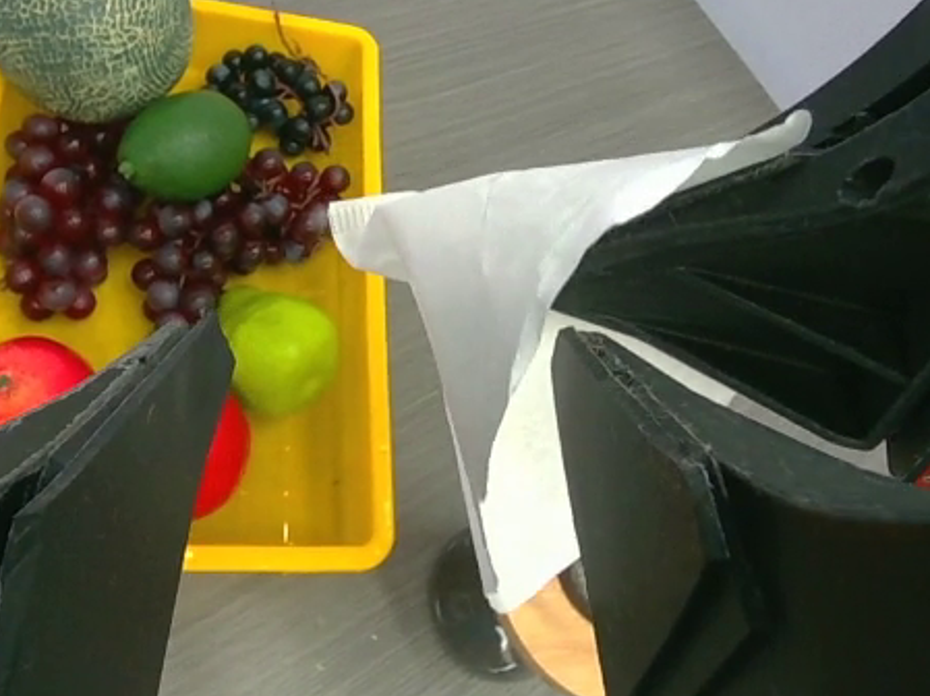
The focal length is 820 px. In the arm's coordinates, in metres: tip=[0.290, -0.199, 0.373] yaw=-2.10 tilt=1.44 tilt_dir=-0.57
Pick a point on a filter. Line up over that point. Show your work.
Filter: at (496, 284)
Where the gripper would land: (204, 612)
Offset right in the picture ≈ 0.020 m
Offset up in the picture ≈ 0.013 m
Picture right, in the arm's axes = (cos(yaw), sin(yaw)) = (cos(-2.10), sin(-2.10)) = (-0.505, -0.863)
Picture up, in the arm's axes = (-sin(yaw), cos(yaw)) = (0.863, -0.505)
Move = offset right × picture right + offset up × picture up = 0.020 × (-0.505, -0.863) + 0.013 × (0.863, -0.505) = (0.001, -0.024) m
New position = tip + move = (0.290, -0.199) + (0.001, -0.024) = (0.291, -0.223) m
Length of the move = √(0.001² + (-0.024)²) = 0.024 m
Lined up before moving (within 0.02 m)? 0.024 ≥ 0.02, so no
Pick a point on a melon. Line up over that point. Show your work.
Melon: at (88, 15)
Where the gripper would land: (204, 612)
Offset right in the picture ≈ -0.107 m
Offset up in the picture ≈ 0.271 m
Picture right, in the arm's axes = (cos(yaw), sin(yaw)) = (cos(-2.10), sin(-2.10)) = (-0.505, -0.863)
Picture up, in the arm's axes = (-sin(yaw), cos(yaw)) = (0.863, -0.505)
Move = offset right × picture right + offset up × picture up = -0.107 × (-0.505, -0.863) + 0.271 × (0.863, -0.505) = (0.288, -0.045) m
New position = tip + move = (0.290, -0.199) + (0.288, -0.045) = (0.578, -0.244) m
Length of the move = √(0.288² + (-0.045)²) = 0.291 m
Lined up before moving (within 0.02 m)? 0.291 ≥ 0.02, so no
